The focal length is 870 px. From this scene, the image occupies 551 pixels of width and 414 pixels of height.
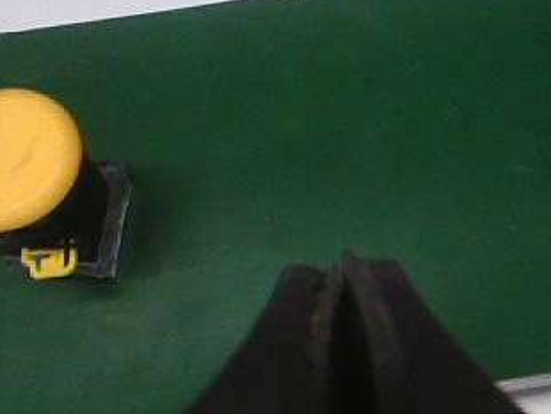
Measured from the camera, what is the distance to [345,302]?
4.55 inches

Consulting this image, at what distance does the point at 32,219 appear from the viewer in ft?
0.74

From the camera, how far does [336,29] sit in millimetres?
306

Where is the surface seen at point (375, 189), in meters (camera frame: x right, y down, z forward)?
(0.033, -0.006, 0.289)

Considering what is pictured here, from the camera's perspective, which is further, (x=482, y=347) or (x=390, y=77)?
(x=390, y=77)

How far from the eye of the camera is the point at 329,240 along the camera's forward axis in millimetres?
285

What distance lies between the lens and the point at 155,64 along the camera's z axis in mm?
307

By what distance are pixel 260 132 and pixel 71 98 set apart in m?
0.07

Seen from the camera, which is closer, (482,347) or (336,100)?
(482,347)

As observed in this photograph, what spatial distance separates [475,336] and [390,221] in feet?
0.15

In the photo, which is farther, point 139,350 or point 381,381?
point 139,350

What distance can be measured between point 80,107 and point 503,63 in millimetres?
148

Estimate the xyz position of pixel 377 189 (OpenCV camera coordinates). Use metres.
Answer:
(0.034, -0.006, 0.289)

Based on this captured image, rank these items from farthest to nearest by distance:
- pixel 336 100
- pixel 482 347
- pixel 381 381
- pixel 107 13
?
pixel 107 13
pixel 336 100
pixel 482 347
pixel 381 381

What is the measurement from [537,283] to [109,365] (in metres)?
0.14

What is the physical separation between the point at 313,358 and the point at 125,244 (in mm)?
203

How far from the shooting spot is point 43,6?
397 mm

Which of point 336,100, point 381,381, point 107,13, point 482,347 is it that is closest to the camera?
point 381,381

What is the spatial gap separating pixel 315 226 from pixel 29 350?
0.317 ft

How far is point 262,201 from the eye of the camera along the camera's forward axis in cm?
29.1

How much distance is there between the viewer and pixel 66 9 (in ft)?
1.30

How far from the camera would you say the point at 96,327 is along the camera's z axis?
28.4 cm

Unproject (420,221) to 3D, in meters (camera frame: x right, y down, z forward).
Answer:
(0.047, 0.005, 0.284)
